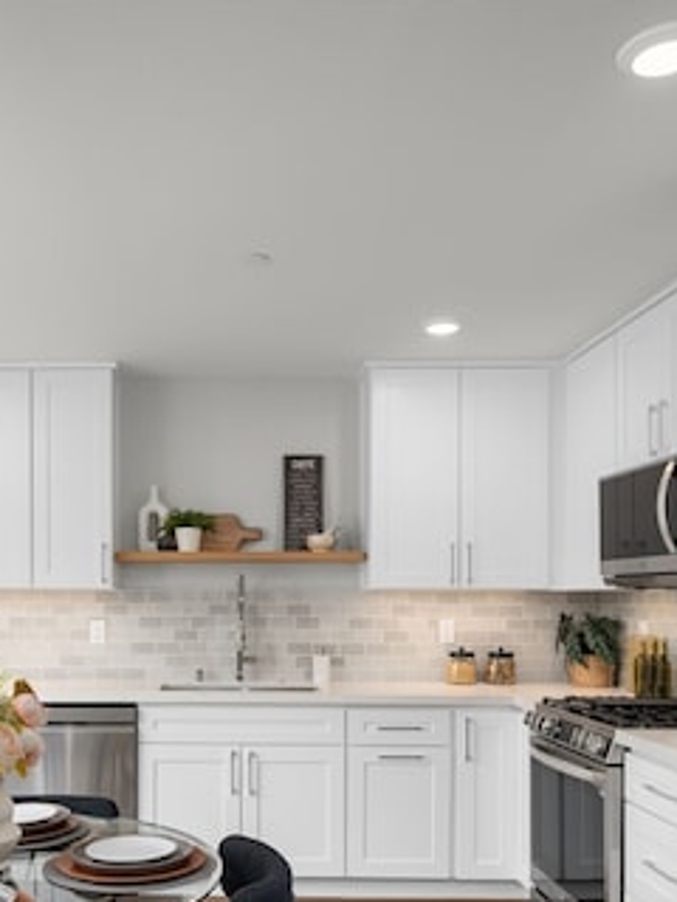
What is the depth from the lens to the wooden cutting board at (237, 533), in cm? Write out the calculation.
Edges: (203, 533), (264, 536)
True span across the view ~ 31.9 cm
Span in the image = sqrt((264 - 203)**2 + (536 - 533)**2) = 61 px
Focal length ~ 920 px
Distance = focal length * true span / span in the image = 920 * 31.9 / 61 = 481.1 cm
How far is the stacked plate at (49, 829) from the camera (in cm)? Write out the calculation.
Edges: (12, 821), (87, 821)
True span across the view ~ 19.9 cm
Span in the image = 87 - 12 = 75 px
Distance = focal length * true span / span in the image = 920 * 19.9 / 75 = 244.1 cm
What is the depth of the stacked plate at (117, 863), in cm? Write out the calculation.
Edges: (47, 867), (210, 859)
True span across the view ~ 37.8 cm
Span in the image = sqrt((210 - 47)**2 + (867 - 859)**2) = 163 px
Distance = focal length * true span / span in the image = 920 * 37.8 / 163 = 213.3 cm
